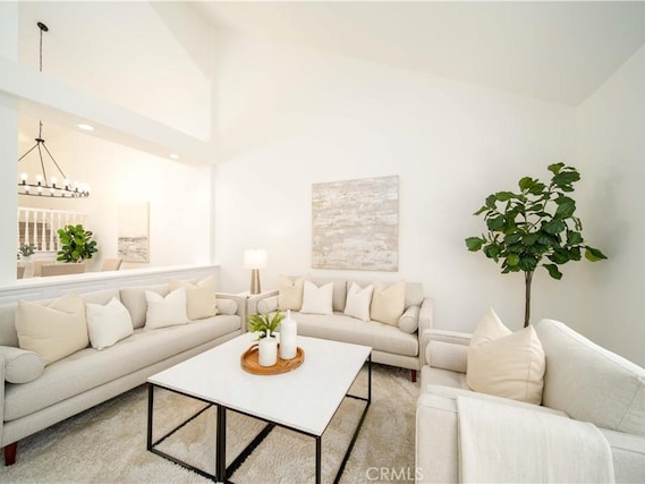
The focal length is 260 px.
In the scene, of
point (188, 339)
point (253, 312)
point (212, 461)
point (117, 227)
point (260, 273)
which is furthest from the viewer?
point (117, 227)

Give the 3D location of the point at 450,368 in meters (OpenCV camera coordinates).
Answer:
(0.84, 0.83, 1.69)

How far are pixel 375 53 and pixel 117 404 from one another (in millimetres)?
4053

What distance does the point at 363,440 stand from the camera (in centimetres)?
165

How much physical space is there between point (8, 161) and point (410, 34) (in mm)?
3568

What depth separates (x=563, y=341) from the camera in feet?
3.96

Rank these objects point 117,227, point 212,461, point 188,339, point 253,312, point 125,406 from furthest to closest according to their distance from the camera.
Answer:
point 117,227
point 253,312
point 188,339
point 125,406
point 212,461

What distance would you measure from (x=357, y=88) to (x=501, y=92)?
1.58 metres

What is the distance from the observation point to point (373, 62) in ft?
10.4

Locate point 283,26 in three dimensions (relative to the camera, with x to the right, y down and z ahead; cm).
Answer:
(-43, -247, 303)

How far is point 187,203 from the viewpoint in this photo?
14.1ft

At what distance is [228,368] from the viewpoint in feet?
5.51

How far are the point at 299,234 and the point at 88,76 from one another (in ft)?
12.3

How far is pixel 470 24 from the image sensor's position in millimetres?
2021

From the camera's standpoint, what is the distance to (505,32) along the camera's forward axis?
1.98m

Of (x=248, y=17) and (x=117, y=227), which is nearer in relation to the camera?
(x=248, y=17)

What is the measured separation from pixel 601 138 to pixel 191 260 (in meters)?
5.04

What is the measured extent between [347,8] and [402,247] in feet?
7.82

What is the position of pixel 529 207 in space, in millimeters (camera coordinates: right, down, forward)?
(1860, -304, 2286)

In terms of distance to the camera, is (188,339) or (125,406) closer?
(125,406)

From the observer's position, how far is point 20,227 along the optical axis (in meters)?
5.42

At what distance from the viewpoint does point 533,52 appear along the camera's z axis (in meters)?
2.05

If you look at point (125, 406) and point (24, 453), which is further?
point (125, 406)
